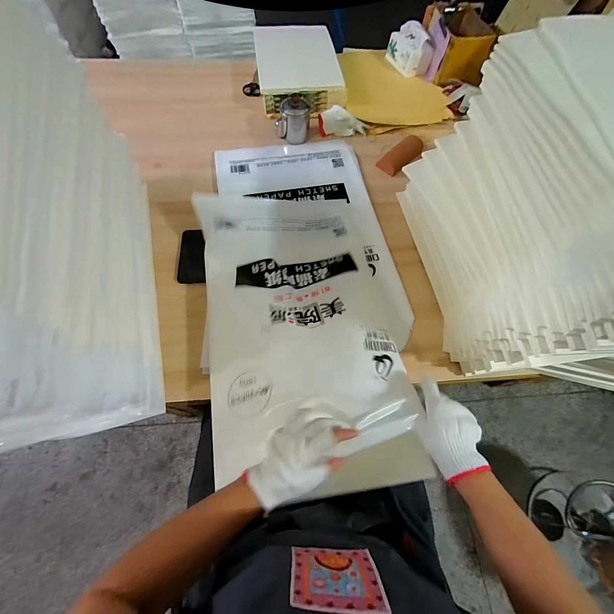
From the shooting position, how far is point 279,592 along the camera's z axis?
0.249 meters

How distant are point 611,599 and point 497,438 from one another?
0.602 metres

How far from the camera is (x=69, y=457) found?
1.221 meters

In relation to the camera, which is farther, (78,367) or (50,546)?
(50,546)

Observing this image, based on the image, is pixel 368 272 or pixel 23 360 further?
pixel 368 272

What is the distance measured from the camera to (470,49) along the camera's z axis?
0.918 metres

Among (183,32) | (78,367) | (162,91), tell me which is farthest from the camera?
(183,32)

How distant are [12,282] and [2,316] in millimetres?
36

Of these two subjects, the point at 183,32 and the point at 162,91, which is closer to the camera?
the point at 162,91

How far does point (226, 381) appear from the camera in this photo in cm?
53.7

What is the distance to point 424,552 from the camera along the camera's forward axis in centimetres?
45.3

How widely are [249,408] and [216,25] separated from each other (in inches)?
78.67

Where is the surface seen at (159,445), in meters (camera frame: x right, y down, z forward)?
(-0.619, 0.580, 1.247)

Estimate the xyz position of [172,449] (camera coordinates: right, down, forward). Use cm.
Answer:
(-56.7, 60.3, 125.7)

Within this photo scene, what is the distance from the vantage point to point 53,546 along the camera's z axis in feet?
3.680

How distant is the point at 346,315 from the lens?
0.570 meters

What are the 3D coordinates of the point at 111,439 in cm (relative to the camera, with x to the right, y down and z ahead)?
(-81.7, 55.4, 124.4)

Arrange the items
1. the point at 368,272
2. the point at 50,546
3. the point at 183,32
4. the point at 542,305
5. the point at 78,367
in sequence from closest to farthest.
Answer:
the point at 78,367, the point at 542,305, the point at 368,272, the point at 50,546, the point at 183,32

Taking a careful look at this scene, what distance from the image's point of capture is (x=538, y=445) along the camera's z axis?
129.7 centimetres

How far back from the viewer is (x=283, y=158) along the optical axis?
872 millimetres

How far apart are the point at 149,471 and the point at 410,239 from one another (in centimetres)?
131.7

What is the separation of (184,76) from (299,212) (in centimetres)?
69.7

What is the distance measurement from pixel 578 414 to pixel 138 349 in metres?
1.822
